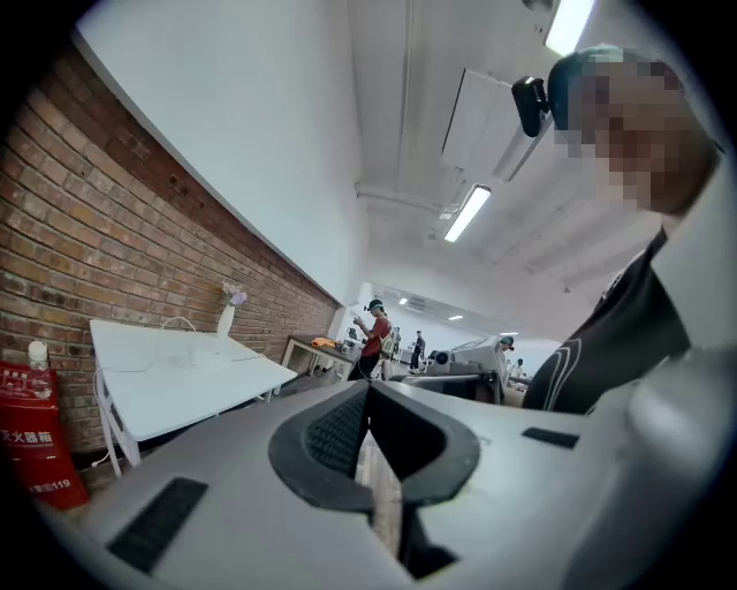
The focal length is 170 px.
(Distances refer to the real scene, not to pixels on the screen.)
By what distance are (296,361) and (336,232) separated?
1.85m

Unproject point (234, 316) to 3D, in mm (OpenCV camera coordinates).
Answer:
(-947, 151, 1037)

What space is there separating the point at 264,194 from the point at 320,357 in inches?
121.59

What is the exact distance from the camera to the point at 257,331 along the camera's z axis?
1.33m

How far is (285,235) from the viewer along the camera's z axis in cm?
115.2

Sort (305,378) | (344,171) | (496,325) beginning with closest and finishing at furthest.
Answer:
(344,171), (305,378), (496,325)

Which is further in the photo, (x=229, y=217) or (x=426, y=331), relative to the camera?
(x=426, y=331)

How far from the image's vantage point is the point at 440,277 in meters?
3.58

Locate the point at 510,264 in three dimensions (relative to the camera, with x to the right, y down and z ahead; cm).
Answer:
(314.3, -67.9, 322.5)

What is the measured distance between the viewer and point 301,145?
916 millimetres

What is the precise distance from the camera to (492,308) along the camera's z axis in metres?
3.41

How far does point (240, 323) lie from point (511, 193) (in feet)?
10.79

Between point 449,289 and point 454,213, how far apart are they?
6.186 feet

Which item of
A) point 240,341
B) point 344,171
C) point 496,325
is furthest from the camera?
point 496,325

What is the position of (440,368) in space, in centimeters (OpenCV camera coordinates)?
(9.8, 10.2, 22.0)

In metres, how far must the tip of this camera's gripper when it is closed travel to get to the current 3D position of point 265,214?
1.15

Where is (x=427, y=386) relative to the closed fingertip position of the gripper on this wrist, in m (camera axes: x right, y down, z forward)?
(0.043, 0.027, 0.028)

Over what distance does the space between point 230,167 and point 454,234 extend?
282.4 cm

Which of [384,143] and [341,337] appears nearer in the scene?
[384,143]

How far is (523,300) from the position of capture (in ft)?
10.92

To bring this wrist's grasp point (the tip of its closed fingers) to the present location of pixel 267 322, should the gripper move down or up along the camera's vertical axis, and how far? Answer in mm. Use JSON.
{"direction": "down", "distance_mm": 197}

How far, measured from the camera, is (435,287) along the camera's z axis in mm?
3585

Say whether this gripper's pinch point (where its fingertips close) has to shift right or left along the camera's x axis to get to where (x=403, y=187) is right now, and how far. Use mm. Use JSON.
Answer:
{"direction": "right", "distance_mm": 479}

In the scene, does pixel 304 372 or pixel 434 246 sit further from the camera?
pixel 434 246

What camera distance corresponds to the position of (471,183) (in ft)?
5.27

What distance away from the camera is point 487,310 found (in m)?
3.42

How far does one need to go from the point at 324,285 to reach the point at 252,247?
3.843ft
